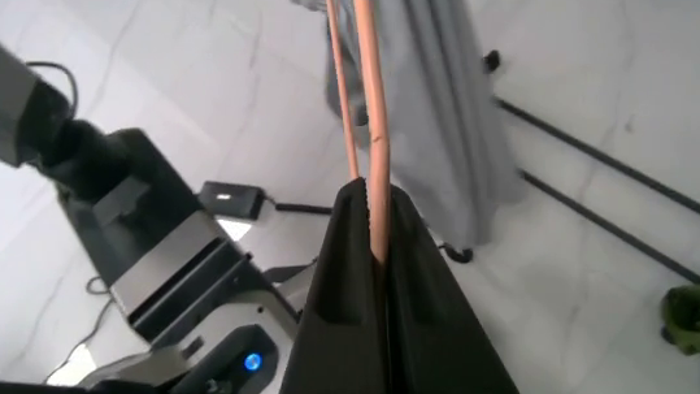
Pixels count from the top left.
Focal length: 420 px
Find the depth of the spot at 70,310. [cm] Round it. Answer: 138 cm
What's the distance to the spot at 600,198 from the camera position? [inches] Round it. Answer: 40 in
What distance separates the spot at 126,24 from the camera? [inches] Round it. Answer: 73 in
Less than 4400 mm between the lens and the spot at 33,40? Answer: yes
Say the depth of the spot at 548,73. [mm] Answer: 1190 mm
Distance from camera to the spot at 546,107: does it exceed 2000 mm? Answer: no
